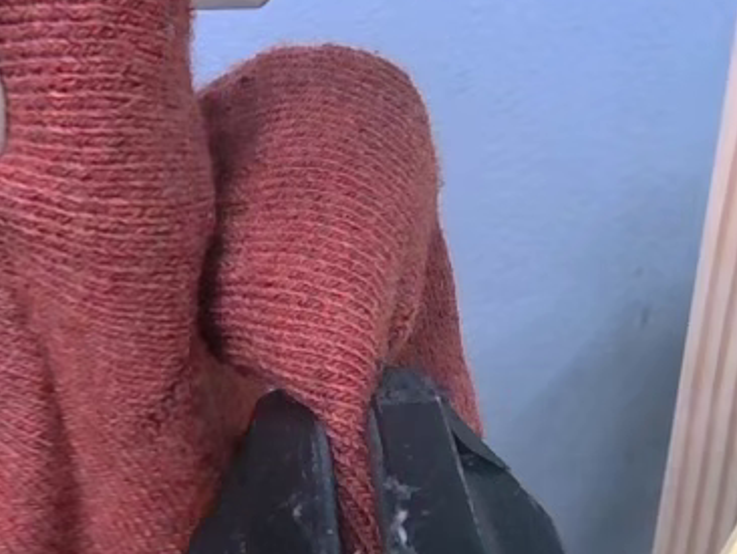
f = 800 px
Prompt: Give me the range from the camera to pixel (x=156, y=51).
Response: Pixel (x=156, y=51) sits about 0.077 metres away.

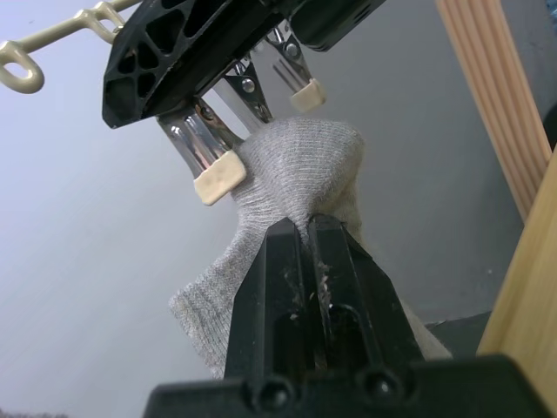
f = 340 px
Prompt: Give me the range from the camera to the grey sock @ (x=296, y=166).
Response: The grey sock @ (x=296, y=166) sits about 0.104 metres away.

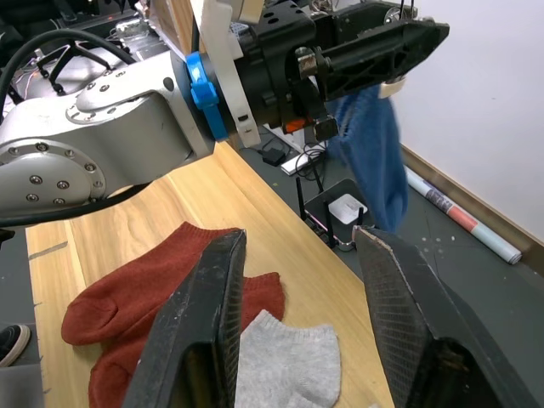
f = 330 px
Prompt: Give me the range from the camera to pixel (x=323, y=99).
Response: Pixel (x=323, y=99) sits about 0.188 metres away.

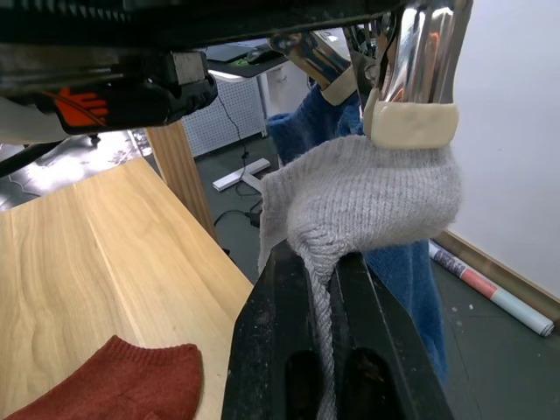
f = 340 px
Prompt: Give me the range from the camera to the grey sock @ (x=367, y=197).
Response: The grey sock @ (x=367, y=197) sits about 0.077 metres away.

